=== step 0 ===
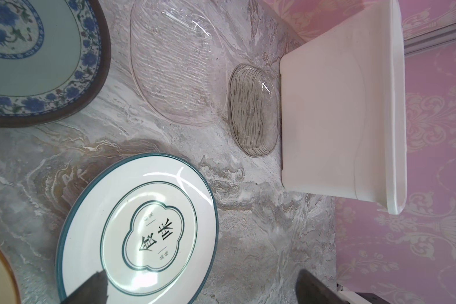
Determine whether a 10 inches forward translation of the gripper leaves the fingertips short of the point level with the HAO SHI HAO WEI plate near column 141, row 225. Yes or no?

no

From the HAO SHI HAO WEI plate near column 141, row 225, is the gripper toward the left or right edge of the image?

right

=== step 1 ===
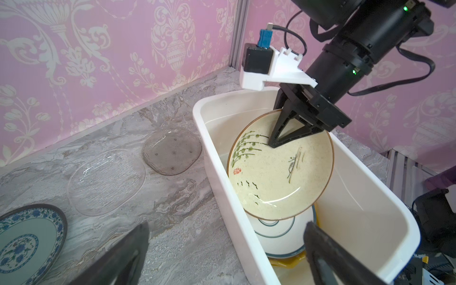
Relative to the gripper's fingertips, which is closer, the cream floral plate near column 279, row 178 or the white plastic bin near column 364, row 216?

the cream floral plate

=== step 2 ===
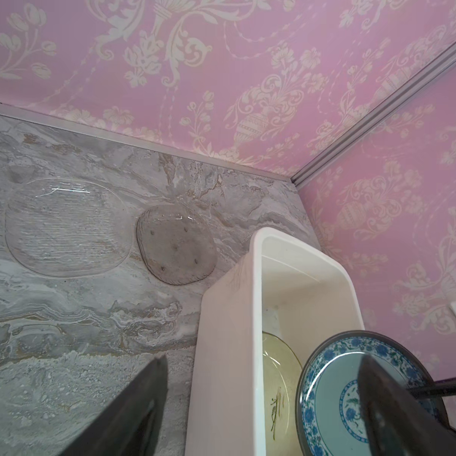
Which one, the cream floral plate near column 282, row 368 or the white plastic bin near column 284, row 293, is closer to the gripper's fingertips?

the cream floral plate

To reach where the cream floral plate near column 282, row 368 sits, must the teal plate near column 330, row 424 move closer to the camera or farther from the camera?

farther

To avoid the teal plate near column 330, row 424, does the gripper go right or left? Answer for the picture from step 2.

left

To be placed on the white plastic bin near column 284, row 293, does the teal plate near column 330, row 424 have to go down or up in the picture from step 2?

up

